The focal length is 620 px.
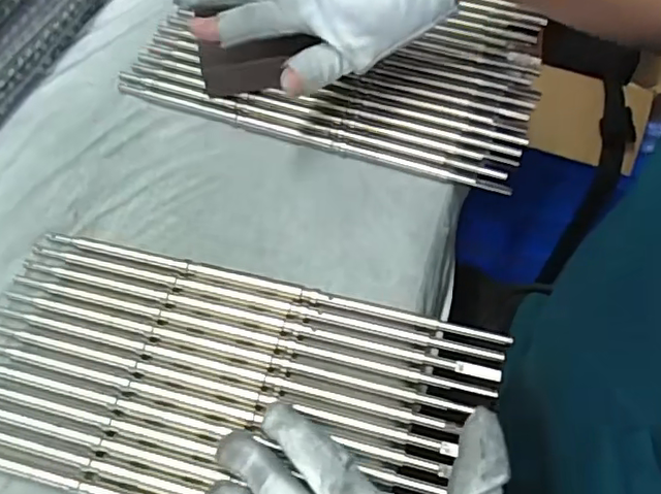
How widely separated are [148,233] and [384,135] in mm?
155

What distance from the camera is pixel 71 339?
327mm

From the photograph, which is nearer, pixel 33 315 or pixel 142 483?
pixel 142 483

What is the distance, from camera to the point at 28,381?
31.6 centimetres

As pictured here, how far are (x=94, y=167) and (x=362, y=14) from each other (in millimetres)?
188

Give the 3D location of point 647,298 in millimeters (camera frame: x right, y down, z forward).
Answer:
(127, 21, 250)

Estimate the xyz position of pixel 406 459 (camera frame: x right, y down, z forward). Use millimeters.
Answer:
(35, 99, 290)

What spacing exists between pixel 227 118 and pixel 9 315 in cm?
17.5

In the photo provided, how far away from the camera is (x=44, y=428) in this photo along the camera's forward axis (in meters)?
0.303

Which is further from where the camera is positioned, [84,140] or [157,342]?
[84,140]

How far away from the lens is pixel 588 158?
2.115ft

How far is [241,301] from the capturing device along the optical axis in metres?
0.332

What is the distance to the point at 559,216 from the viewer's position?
2.629 ft

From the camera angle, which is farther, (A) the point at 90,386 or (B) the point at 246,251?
(B) the point at 246,251

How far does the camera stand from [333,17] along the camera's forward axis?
1.086 ft

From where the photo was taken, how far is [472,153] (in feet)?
1.239

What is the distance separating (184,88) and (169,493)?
0.256 meters

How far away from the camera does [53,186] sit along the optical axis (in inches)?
14.92

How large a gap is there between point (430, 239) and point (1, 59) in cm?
28.7

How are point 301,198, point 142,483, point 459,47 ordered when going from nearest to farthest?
point 142,483, point 301,198, point 459,47

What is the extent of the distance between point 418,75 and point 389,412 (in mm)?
224

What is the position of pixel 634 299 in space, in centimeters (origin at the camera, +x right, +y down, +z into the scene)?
(12.5, 2.2, 25.6)

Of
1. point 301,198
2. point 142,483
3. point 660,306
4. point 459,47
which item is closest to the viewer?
point 660,306
